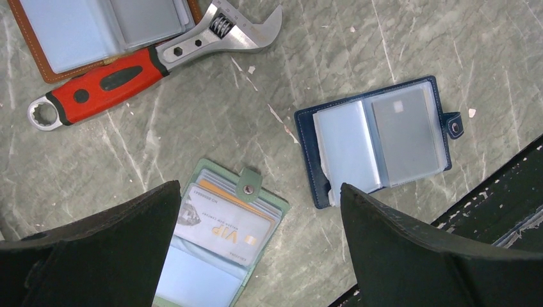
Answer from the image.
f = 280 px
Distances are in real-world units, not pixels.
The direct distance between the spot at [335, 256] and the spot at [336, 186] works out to 8.9 centimetres.
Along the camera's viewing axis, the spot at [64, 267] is 6.6 centimetres out.
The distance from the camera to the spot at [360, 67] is 28.5 centimetres.
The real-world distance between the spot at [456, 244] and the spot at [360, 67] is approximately 24.7 centimetres.
